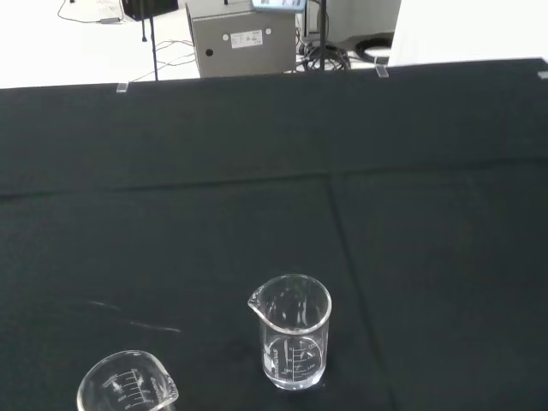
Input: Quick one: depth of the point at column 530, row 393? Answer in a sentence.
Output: Relative to the camera, the point at column 530, row 393 sits at a depth of 500 millimetres.
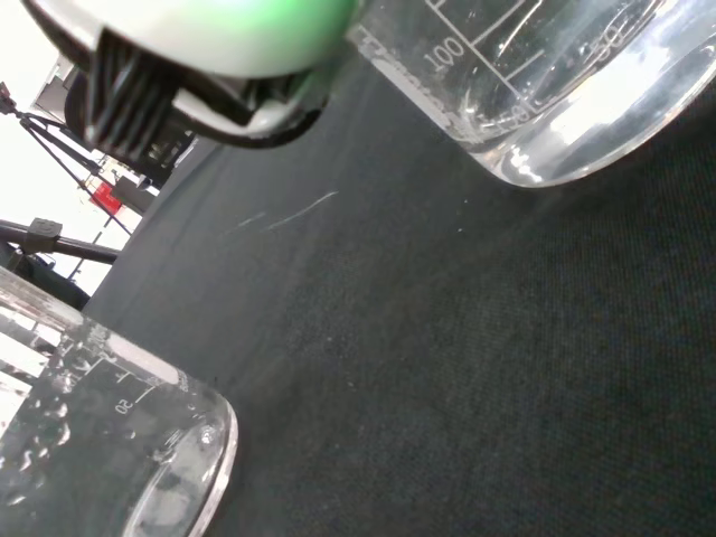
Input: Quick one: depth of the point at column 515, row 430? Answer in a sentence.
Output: Relative to the camera, the point at column 515, row 430 sits at a depth of 107 millimetres.
